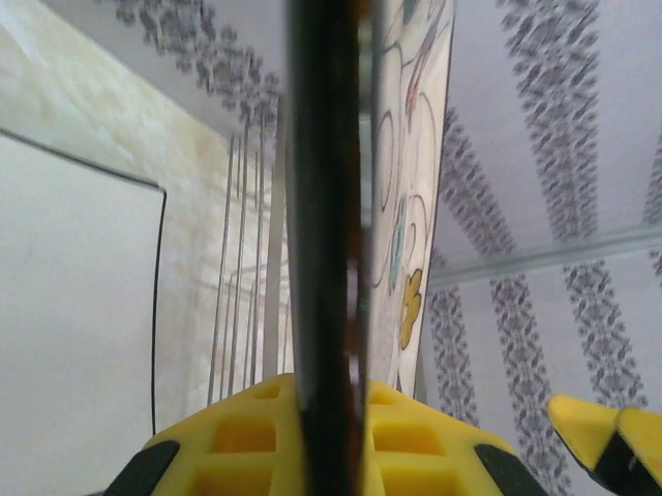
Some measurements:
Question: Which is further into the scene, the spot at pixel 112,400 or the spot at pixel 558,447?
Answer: spot at pixel 558,447

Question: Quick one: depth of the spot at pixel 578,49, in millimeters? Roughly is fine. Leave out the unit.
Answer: 371

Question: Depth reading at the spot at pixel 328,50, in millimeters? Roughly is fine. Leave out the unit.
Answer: 55

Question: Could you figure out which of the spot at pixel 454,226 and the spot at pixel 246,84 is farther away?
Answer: spot at pixel 454,226

